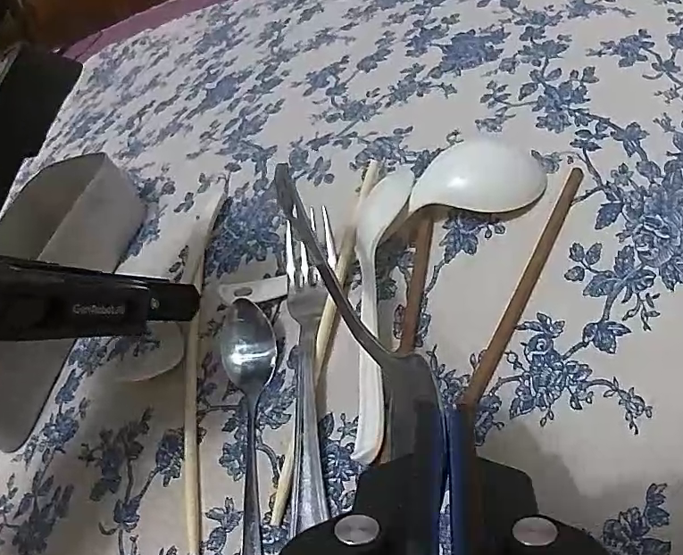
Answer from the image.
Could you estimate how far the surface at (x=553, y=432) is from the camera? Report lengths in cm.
17.8 centimeters.
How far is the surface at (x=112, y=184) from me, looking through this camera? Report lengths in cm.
35.2 centimeters.
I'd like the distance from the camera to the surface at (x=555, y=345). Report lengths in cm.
19.9 centimeters.
